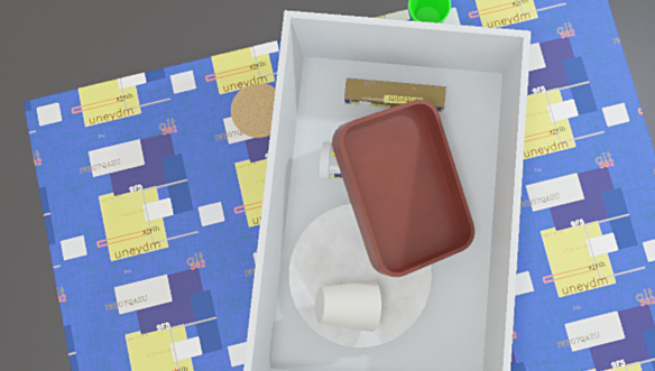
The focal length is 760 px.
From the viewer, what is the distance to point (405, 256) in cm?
133.8

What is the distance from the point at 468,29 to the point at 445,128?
248mm

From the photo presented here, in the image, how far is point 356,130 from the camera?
131.4 cm

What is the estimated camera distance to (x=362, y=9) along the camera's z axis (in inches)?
82.23

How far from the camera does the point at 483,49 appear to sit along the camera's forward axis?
1.288m

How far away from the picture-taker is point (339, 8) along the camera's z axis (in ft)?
6.869

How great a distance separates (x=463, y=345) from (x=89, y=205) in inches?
28.94

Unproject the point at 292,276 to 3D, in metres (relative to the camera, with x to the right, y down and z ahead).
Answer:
(-0.063, 0.163, 1.374)

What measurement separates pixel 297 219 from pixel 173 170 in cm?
25.1

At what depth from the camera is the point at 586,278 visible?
1.360m

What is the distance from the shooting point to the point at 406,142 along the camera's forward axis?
1.342 meters

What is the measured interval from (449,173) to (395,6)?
2.885 feet

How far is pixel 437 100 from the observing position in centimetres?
137.7

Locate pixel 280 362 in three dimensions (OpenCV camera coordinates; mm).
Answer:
(-83, 317, 1377)

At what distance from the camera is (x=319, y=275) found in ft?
4.539

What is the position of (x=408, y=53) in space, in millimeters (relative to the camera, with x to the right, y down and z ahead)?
(146, -238, 1353)
